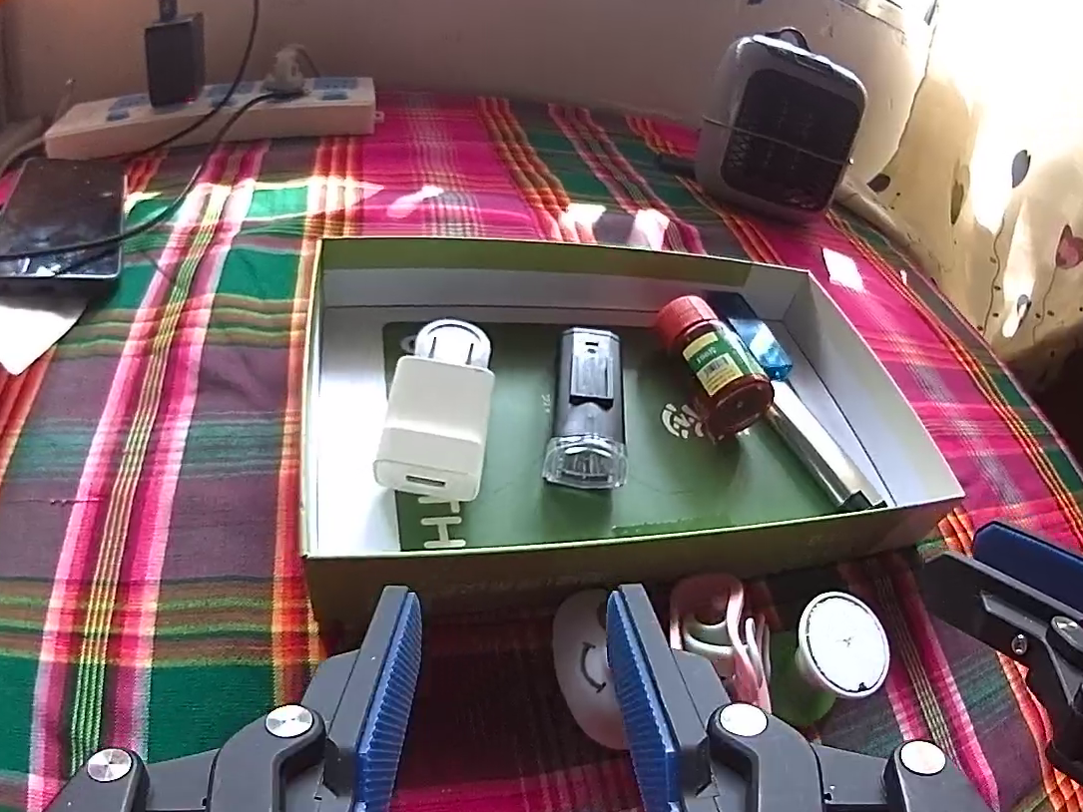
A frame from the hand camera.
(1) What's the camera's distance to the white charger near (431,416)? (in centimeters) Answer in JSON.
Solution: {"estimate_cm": 19}
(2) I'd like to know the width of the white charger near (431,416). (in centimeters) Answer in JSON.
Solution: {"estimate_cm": 3}
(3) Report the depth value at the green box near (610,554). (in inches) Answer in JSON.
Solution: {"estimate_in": 6}
